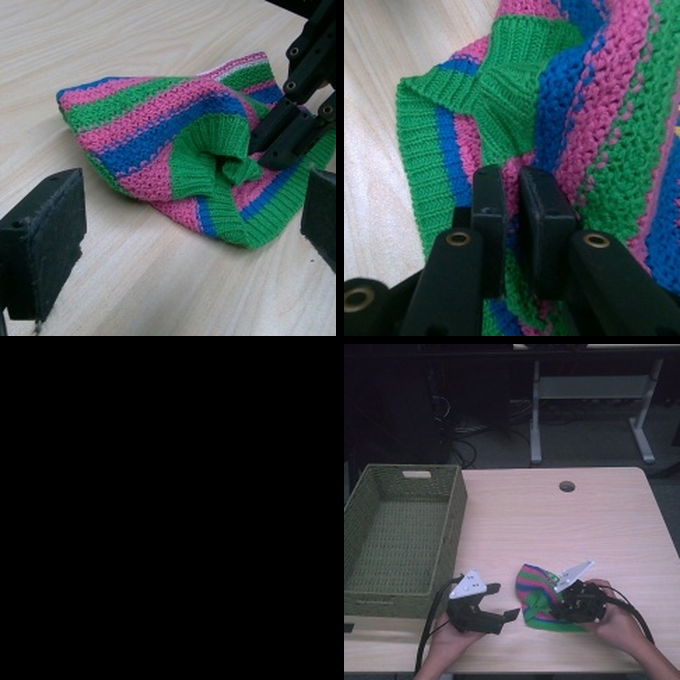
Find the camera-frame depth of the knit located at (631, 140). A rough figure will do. 8 centimeters
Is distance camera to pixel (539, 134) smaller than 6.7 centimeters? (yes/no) no
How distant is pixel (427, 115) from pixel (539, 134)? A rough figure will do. 4 centimeters
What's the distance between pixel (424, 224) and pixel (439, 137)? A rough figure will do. 3 centimeters
